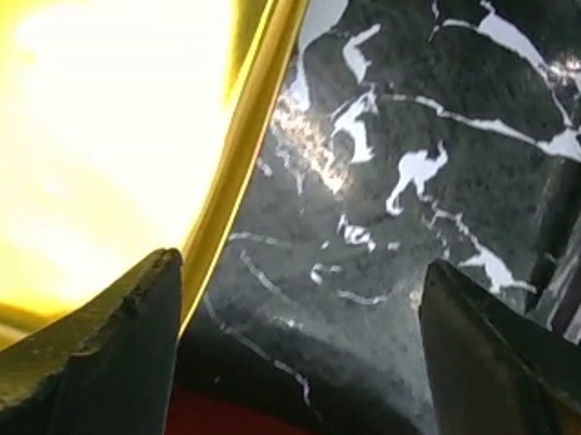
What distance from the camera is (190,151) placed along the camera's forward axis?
174 mm

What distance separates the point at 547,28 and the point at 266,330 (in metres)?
0.12

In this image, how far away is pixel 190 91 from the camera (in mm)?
163

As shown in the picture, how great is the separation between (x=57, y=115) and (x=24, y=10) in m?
0.03

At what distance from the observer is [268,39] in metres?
0.15

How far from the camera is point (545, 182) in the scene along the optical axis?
0.553ft

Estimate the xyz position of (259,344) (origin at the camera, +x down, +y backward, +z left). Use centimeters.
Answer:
(3.9, -22.1, 0.9)

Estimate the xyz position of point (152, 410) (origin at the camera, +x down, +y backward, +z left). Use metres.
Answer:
(0.033, -0.126, 0.024)

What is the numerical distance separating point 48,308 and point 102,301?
112mm

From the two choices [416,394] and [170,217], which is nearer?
[170,217]

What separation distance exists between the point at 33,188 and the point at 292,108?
0.07 meters

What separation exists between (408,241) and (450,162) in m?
0.03

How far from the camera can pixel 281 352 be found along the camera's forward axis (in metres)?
0.22

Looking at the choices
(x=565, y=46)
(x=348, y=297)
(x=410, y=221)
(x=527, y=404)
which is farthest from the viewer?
(x=348, y=297)

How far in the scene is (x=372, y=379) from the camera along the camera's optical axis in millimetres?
226

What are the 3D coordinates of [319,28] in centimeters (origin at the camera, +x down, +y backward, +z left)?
(-4.0, -15.0, -0.6)

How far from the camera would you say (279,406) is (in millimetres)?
242

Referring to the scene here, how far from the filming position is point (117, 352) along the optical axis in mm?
103

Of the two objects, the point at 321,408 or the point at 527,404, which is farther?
the point at 321,408

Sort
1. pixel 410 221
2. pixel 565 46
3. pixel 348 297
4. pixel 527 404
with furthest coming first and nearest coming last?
pixel 348 297, pixel 410 221, pixel 565 46, pixel 527 404

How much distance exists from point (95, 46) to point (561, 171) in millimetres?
111

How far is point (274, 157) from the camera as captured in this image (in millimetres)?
174

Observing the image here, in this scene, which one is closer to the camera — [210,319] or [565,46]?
[565,46]
